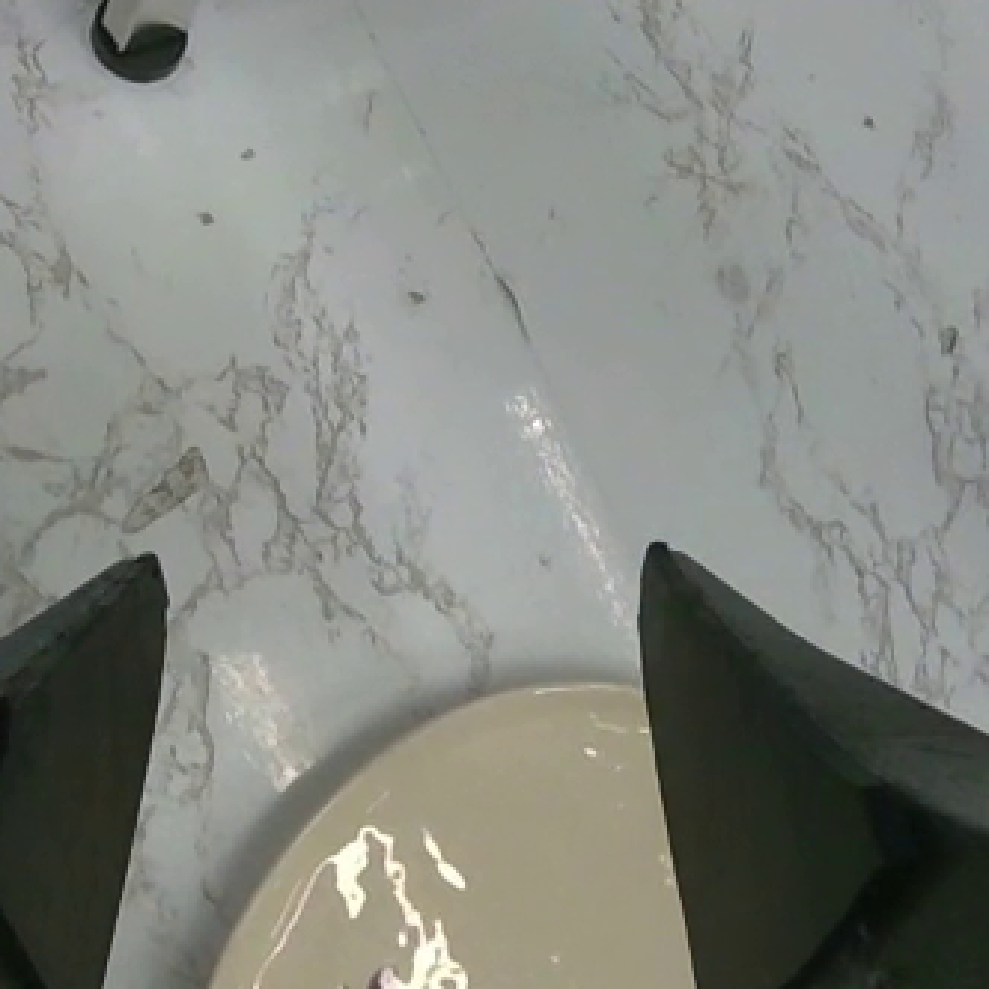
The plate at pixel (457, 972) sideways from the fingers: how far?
1.3 cm to the right.

